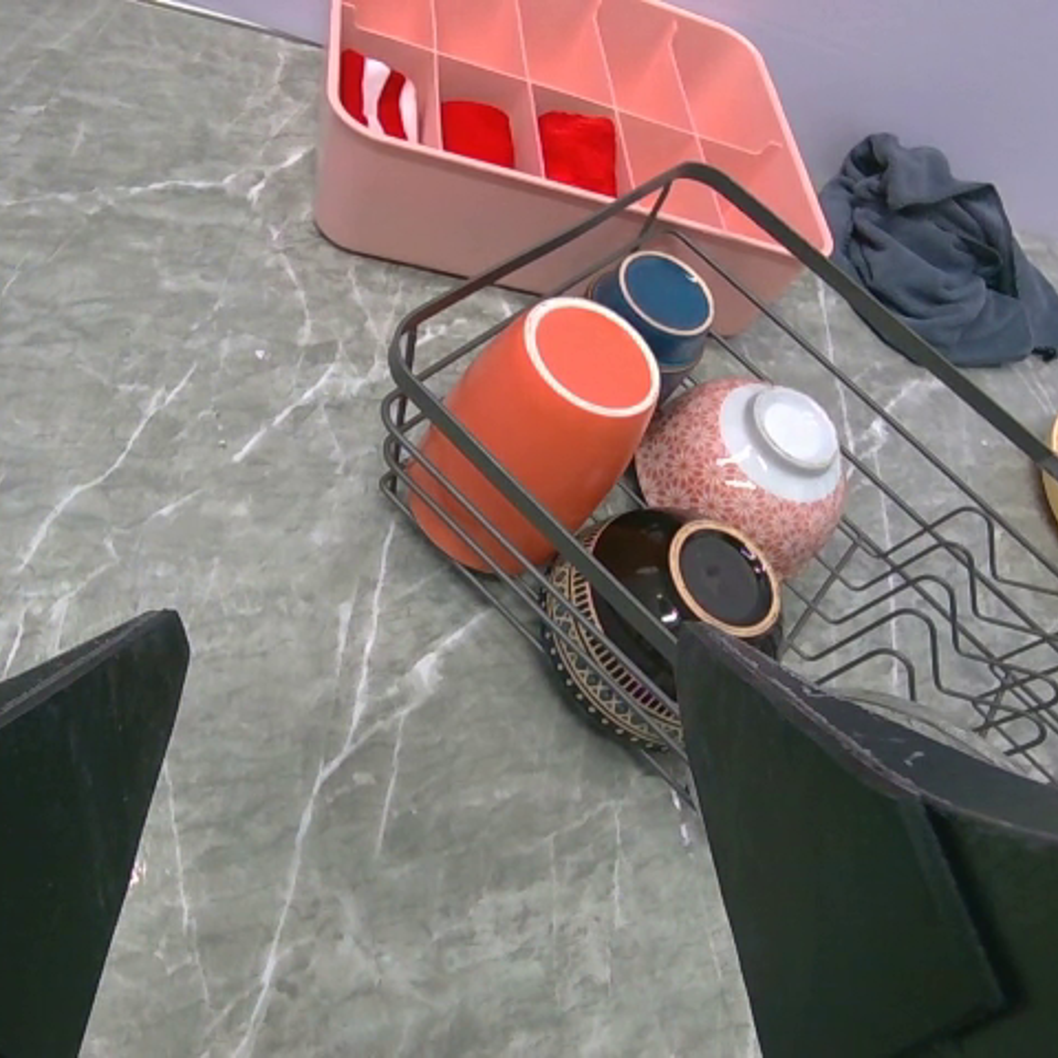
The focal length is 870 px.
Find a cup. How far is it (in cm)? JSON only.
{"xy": [653, 287], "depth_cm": 39.6}
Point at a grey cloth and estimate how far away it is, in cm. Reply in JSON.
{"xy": [922, 236], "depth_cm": 65.1}
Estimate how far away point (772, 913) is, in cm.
10.3
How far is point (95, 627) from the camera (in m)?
0.340
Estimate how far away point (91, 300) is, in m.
0.415
